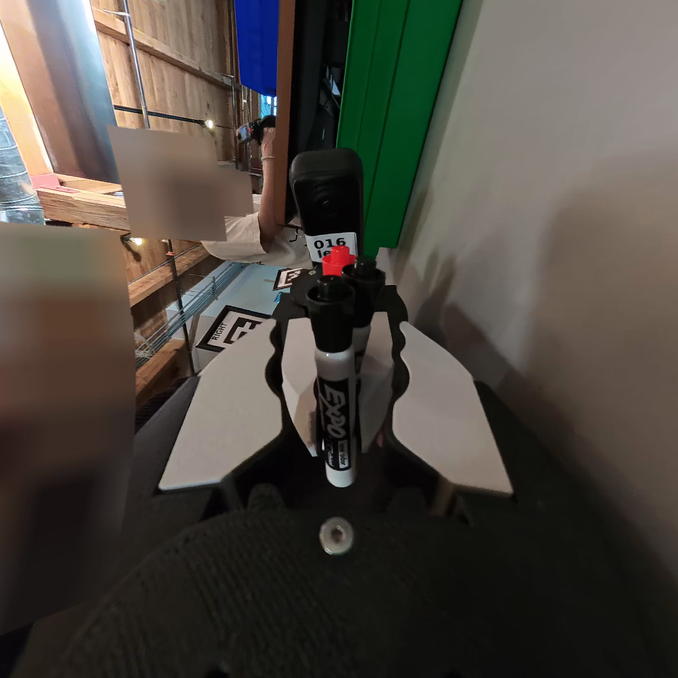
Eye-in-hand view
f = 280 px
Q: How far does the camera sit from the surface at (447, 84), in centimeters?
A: ~28.1 centimeters
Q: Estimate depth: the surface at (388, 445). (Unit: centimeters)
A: ~7.3 centimeters
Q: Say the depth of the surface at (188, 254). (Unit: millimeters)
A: ~4589 millimeters
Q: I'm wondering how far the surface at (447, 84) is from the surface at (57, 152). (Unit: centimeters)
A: ~279.5 centimeters
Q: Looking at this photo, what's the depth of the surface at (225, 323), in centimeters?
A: ~104.1 centimeters
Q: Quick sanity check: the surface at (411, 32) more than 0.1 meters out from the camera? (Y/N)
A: Y
